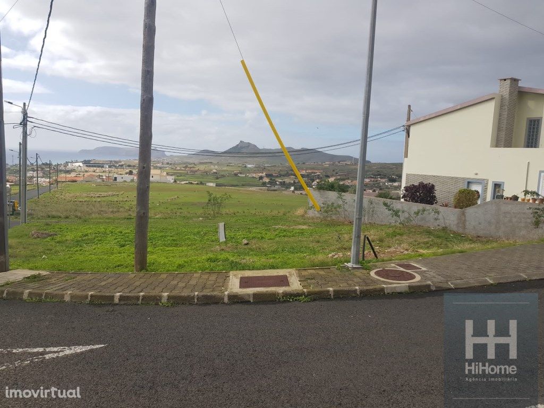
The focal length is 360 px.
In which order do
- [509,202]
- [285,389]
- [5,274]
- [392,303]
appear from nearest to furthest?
[285,389], [392,303], [5,274], [509,202]

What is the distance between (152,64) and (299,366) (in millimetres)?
6795

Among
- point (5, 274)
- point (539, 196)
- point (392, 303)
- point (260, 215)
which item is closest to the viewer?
point (392, 303)

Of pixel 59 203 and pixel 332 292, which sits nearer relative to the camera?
pixel 332 292

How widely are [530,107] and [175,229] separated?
20.1 m

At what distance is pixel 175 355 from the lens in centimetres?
415

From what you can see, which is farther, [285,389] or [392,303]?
[392,303]

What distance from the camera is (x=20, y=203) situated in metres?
21.7

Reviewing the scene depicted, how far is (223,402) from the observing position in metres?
3.28

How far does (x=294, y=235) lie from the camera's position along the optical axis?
635 inches

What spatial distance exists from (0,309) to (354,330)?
553cm

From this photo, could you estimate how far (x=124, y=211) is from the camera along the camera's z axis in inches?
1238

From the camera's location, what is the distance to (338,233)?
16125 mm

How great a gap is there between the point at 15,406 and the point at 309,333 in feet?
10.4

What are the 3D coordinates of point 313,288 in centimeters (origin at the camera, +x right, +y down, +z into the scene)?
(72, 146, 629)

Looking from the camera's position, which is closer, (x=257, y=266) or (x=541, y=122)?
(x=257, y=266)

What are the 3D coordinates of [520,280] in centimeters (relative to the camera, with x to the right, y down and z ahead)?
(476, 146, 692)

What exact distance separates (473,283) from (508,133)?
16777 mm

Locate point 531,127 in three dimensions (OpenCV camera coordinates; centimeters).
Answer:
(1409, -414, 1966)

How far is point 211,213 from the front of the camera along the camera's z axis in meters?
30.2

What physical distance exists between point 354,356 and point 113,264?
657 centimetres

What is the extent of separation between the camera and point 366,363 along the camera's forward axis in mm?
3951

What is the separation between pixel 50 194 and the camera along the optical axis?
5191 centimetres
